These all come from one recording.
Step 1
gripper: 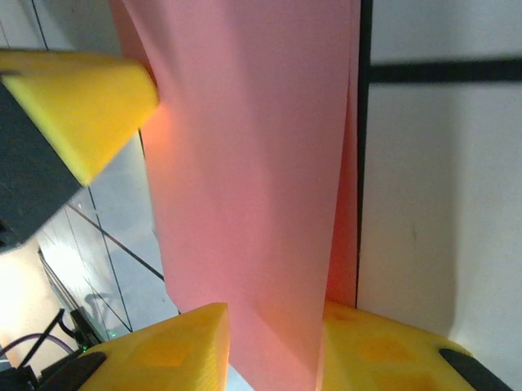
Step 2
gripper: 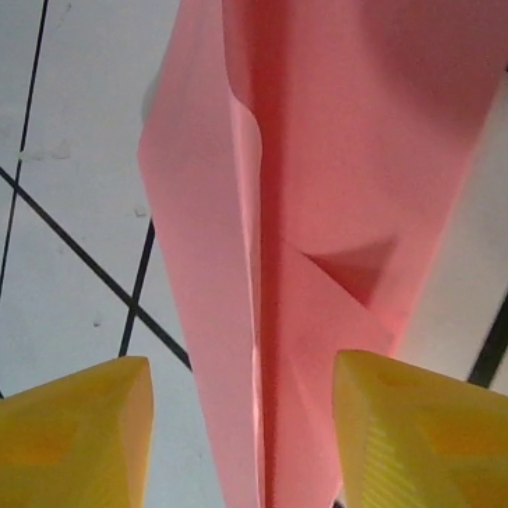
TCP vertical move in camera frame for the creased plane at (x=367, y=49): Up.
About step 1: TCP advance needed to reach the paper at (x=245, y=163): 2.0 centimetres.
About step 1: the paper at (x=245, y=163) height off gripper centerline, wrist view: Up by 4.0 centimetres.
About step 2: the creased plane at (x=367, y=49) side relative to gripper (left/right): Right.
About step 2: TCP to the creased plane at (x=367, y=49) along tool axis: 4.7 centimetres.
